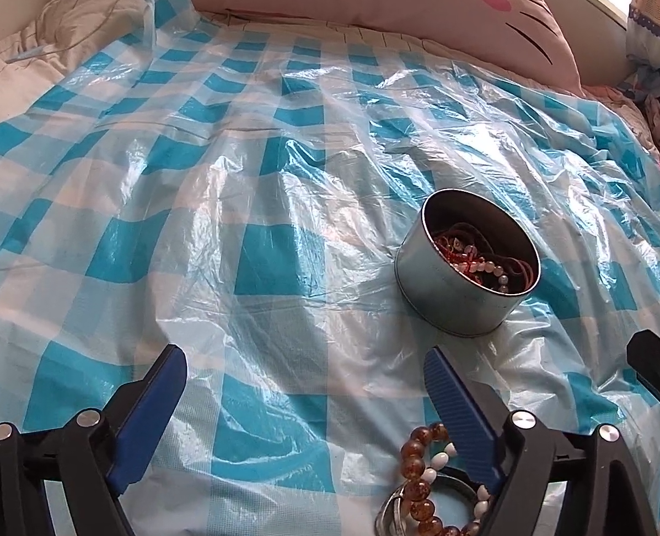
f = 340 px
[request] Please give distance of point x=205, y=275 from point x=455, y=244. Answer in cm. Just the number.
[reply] 18.0
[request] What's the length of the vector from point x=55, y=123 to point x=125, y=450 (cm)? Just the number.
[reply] 35.5
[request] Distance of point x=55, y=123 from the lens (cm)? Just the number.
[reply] 24.4
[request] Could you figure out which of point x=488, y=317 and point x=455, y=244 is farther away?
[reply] point x=455, y=244
